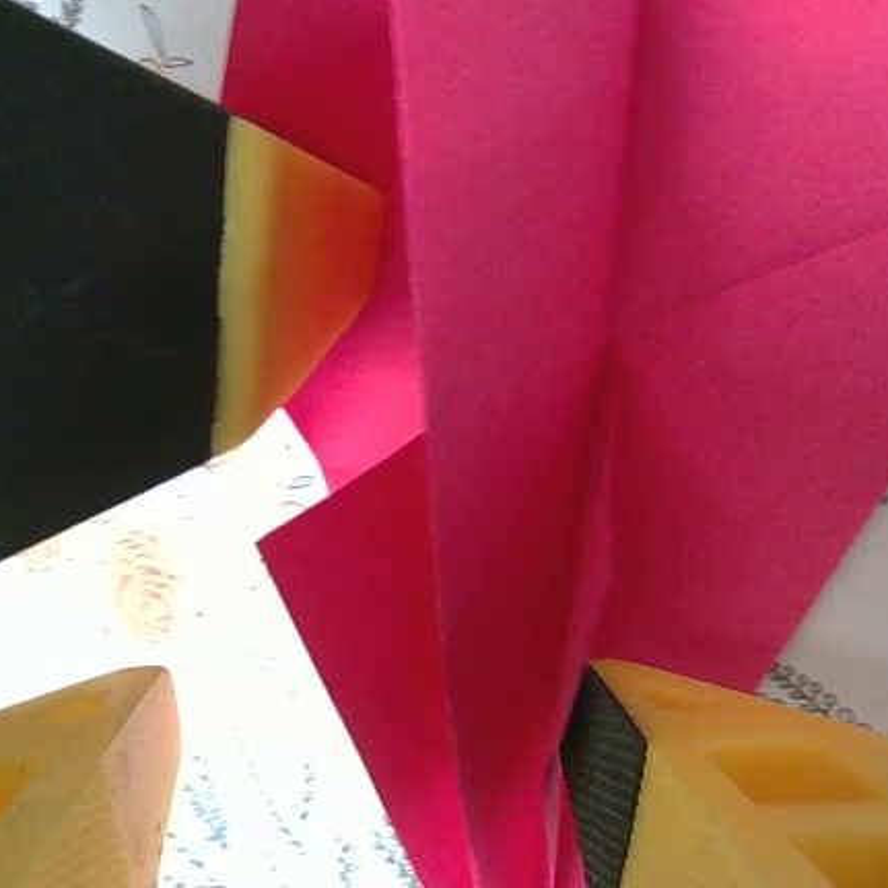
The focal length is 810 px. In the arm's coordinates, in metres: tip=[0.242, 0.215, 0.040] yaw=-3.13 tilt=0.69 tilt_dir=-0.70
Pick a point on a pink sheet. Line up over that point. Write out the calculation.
Pink sheet: at (695, 151)
Going straight down, the gripper lands at: (413, 674)
Gap right in the image ~ 0.032 m
Gap up in the image ~ 0.065 m
Image right, in the arm's axes = (cos(yaw), sin(yaw)) = (cos(-3.13), sin(-3.13)) = (-1.000, -0.012)
Image up, in the arm's axes = (-sin(yaw), cos(yaw)) = (0.012, -1.000)
Move = gap right * image right + gap up * image up = 0.032 * (-1.000, -0.012) + 0.065 * (0.012, -1.000) = (-0.031, -0.065) m
Target = tip + move = (0.242, 0.215) + (-0.031, -0.065) = (0.211, 0.150) m
Length of the move = sqrt((-0.031)**2 + (-0.065)**2) = 0.072 m
Lined up before the move (within 0.02 m)? 0.072 >= 0.02, so no
